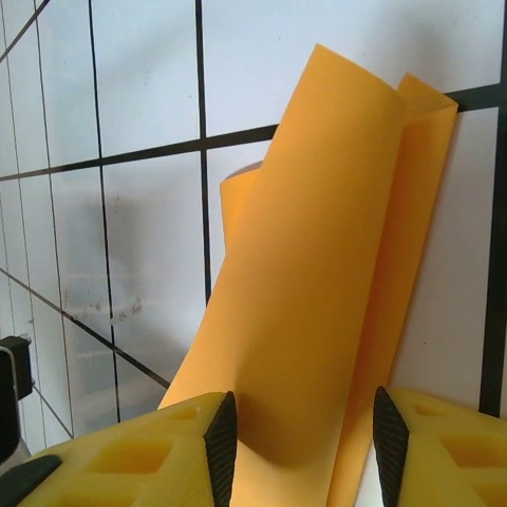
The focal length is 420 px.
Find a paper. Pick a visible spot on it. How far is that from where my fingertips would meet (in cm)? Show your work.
Where the fingertips would meet: at (305, 411), depth ~ 9.3 cm
Paper: at (290, 311), depth ~ 9.6 cm
Forward = object depth - fingertip depth = 9.6 - 9.3 = 0.3 cm
Right of the fingertips ~ -0.3 cm
Down from the fingertips ~ -2.2 cm
Total distance = sqrt(forward**2 + right**2 + down**2) = sqrt(0.3**2 + (-0.3)**2 + (-2.2)**2) = 2.2 cm
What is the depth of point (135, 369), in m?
0.209
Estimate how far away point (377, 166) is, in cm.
8.4
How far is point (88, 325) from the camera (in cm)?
25.8
